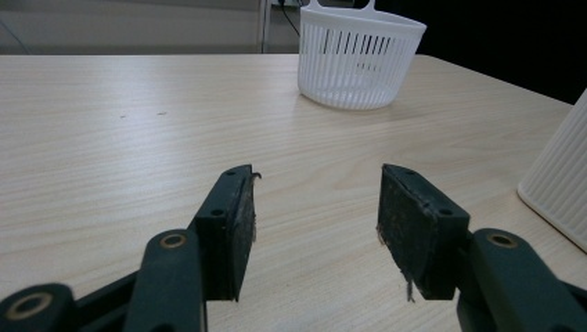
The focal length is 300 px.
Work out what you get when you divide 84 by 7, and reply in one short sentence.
84 divided by 7 is 12.
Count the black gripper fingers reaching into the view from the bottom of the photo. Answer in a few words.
Two fingers
I want to know how far the basket seen at (359, 57) is from the camera. [inches]
11.9 inches
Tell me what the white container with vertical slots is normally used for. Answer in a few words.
Holding or storing small items
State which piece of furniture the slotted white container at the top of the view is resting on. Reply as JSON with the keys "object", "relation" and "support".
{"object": "slotted white container", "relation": "on", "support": "table"}
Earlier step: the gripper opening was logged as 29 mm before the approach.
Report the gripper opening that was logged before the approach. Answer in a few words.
29 mm
What is the distance between the camera and point (278, 119) (inches)?
11.7 inches
